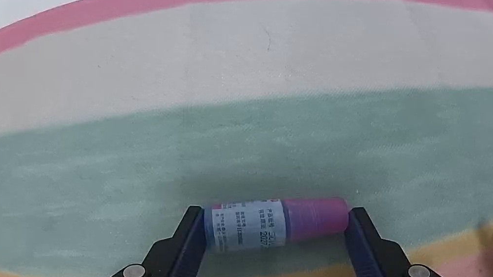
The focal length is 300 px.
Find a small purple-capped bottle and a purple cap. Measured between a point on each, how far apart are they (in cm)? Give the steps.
Small purple-capped bottle: pixel (256, 223), depth ~ 11.1 cm
Purple cap: pixel (313, 216), depth ~ 11.6 cm
Offset across the image ~ 2.2 cm
Depth offset = 11.6 - 11.1 = 0.5 cm
Distance = sqrt(offset across the image**2 + depth offset**2) = sqrt(2.2**2 + 0.5**2) = 2.3 cm
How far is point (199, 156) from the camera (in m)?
0.141
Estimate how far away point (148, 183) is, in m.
0.134
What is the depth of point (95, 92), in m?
0.153
